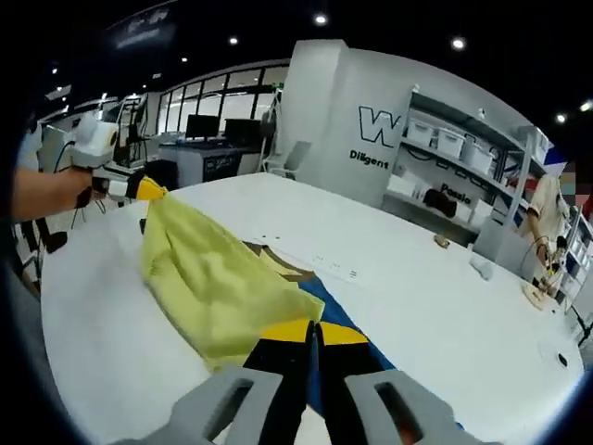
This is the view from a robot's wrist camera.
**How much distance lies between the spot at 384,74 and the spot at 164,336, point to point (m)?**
2.97m

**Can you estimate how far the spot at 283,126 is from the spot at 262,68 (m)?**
1.86m

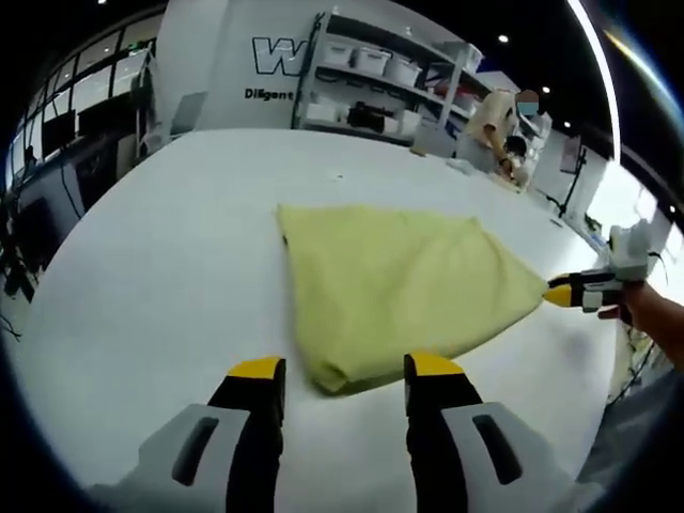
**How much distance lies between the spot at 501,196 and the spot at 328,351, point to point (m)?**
1.00m

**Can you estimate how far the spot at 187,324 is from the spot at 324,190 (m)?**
0.28m

